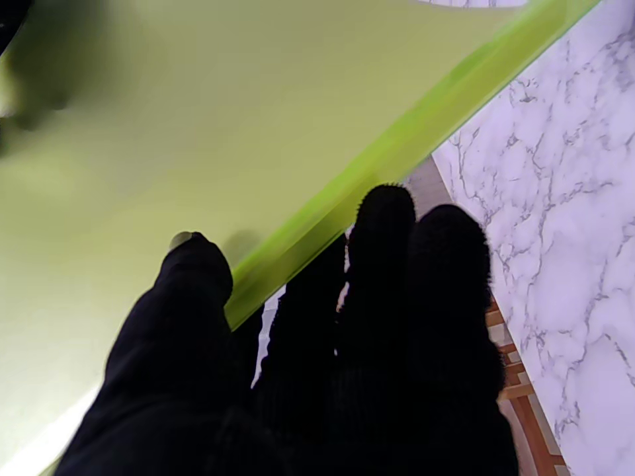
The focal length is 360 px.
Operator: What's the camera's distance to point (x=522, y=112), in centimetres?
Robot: 32.6
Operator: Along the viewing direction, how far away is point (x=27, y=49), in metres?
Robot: 0.201
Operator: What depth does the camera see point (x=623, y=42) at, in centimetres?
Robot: 22.7
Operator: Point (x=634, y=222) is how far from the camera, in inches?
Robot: 9.6
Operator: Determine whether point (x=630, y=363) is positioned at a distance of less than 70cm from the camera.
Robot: Yes
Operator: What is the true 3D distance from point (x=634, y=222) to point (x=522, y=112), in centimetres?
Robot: 12.8
